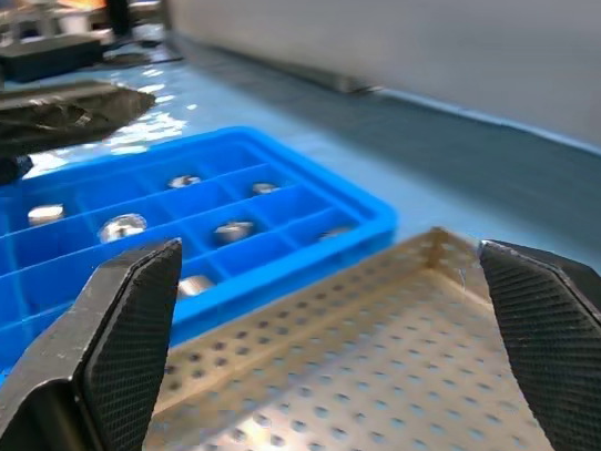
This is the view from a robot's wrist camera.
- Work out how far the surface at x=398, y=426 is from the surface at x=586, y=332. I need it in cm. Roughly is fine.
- about 19 cm
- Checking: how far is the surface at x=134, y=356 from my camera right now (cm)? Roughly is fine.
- about 7 cm
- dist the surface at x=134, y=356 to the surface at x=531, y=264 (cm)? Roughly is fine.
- about 7 cm
